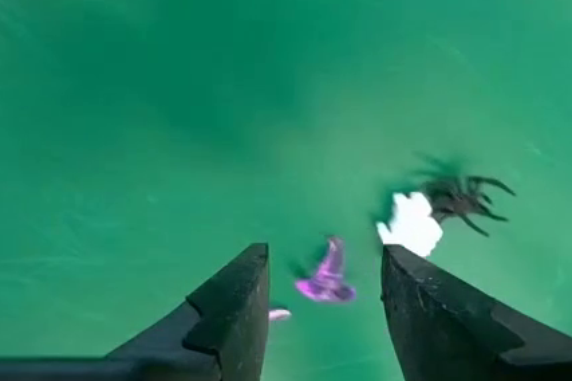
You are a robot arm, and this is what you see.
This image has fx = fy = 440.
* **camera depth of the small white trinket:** 0.162 metres
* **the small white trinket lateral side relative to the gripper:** right
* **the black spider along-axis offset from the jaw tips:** 0.056 metres
